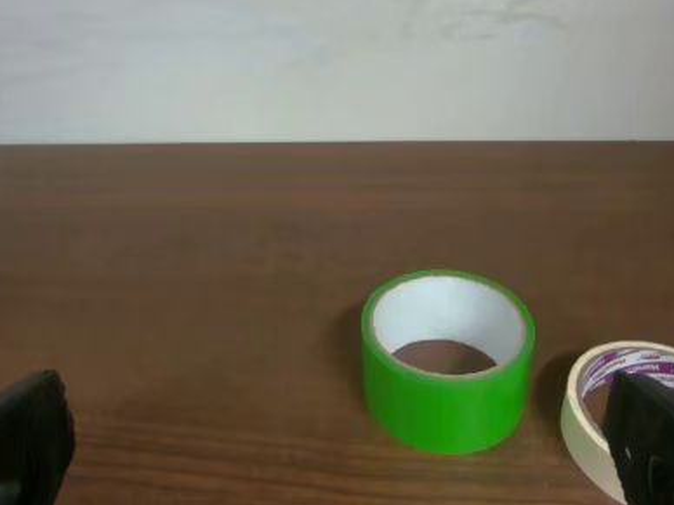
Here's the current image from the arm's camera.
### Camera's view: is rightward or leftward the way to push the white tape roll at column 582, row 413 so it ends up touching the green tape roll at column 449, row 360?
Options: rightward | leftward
leftward

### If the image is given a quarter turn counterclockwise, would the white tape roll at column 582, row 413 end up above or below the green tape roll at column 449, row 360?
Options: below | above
above

